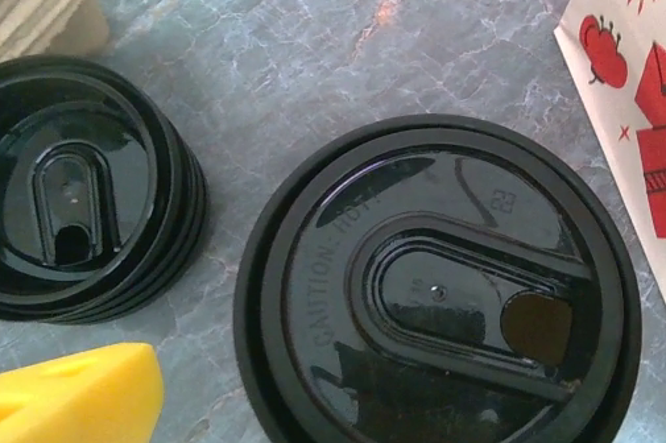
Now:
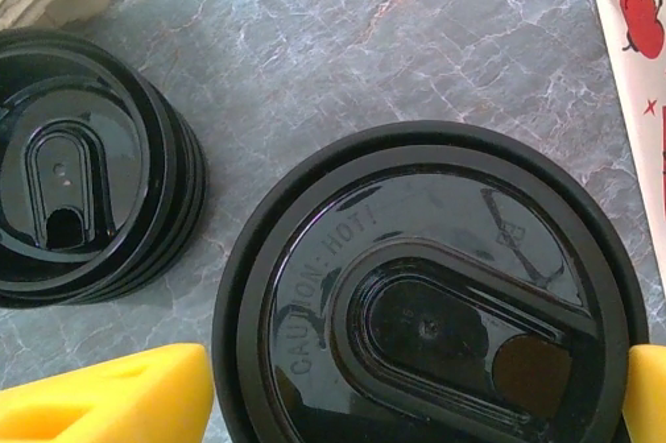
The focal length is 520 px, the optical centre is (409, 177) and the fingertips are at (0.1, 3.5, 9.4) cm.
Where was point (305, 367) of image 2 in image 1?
[327, 339]
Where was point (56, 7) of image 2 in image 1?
[59, 42]
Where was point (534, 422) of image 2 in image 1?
[545, 368]
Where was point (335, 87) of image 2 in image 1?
[325, 107]
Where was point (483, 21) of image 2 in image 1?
[460, 40]
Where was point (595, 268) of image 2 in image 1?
[582, 220]
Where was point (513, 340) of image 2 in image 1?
[517, 297]
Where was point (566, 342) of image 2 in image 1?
[564, 293]
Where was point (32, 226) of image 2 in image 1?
[39, 243]
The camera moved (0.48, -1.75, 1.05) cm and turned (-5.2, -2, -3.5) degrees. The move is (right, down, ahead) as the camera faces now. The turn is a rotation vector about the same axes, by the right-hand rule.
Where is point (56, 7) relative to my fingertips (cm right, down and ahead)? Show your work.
In image 1: (59, 42)
Lens distortion: small
Corrected for the turn = (59, 42) rotated by (5.2, 2, 3.5) degrees = (85, -27)
Parallax in y = -27 − 7 = -34 px
Pixels from centre = -27 − 177 = -204 px
Depth = (focal length × move down − pixels from centre × move ahead) / parallax = (520 × (-1.75) − (-204) × 1.05) / (-34) = (-910 − (-214.2)) / (-34) = -695.8 / (-34) = 20.5 cm
Right of the camera ≈ -14.1 cm
Down from the camera ≈ -6.8 cm
Offset = (right, down, depth) − fingertips = (-14.1, -6.8, 20.5) − (0.1, 3.5, 9.4) = (-14.2, -10.3, 11.1) cm
Is that point where the fingertips would close? no
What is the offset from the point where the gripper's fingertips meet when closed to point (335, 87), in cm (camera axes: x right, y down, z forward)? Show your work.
In image 1: (325, 107)
Lens distortion: small
Corrected for the turn = (325, 107) rotated by (5.2, 2, 3.5) degrees = (348, 54)
Parallax in y = 54 − 87 = -33 px
Pixels from centre = 54 − 177 = -123 px
Depth = (focal length × move down − pixels from centre × move ahead) / parallax = (520 × (-1.75) − (-123) × 1.05) / (-33) = (-910 − (-129.15)) / (-33) = -780.85 / (-33) = 23.7 cm
Right of the camera = (x − centre x) × depth / focal length = (335 − 409) × 23.7 / 520 = -3.4 cm
Down from the camera = (y − centre y) × depth / focal length = (87 − 177) × 23.7 / 520 = -4.1 cm
Offset = (right, down, depth) − fingertips = (-3.4, -4.1, 23.7) − (0.1, 3.5, 9.4) = (-3.5, -7.6, 14.3) cm
Is that point where the fingertips would close? no
